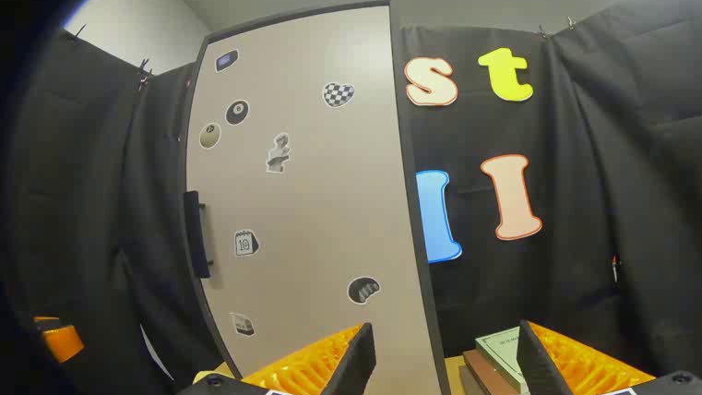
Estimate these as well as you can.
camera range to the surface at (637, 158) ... 501 millimetres
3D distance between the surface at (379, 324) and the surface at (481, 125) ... 958 millimetres
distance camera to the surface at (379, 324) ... 385 millimetres
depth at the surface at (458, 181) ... 1028 millimetres
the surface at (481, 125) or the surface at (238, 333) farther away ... the surface at (481, 125)
